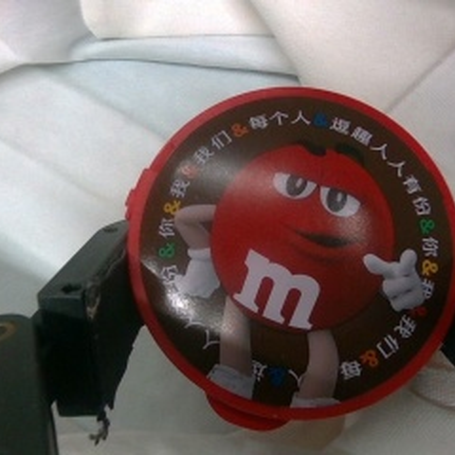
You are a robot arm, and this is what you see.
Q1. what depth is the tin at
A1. approximately 8.2 centimetres

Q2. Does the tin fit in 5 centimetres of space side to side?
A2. no

